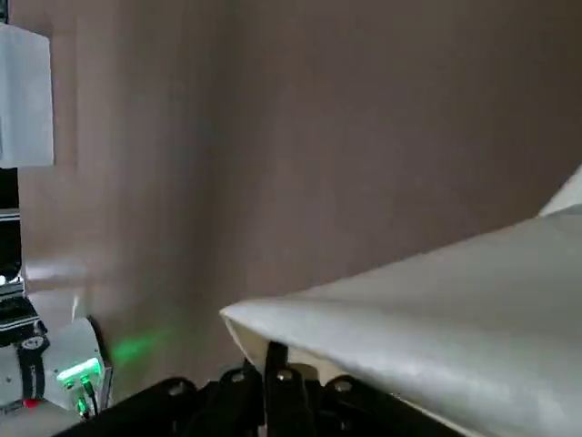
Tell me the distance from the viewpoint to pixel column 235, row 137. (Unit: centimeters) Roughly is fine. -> Roughly 44cm from the viewpoint.
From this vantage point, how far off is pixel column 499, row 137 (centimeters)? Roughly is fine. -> Estimated at 25cm.
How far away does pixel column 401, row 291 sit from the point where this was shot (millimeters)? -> Somewhere near 139mm.
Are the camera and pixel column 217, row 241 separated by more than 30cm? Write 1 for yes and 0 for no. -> 1
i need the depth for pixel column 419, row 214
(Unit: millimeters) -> Pixel column 419, row 214 sits about 299mm away.
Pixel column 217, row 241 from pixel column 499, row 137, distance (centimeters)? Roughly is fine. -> Roughly 35cm.
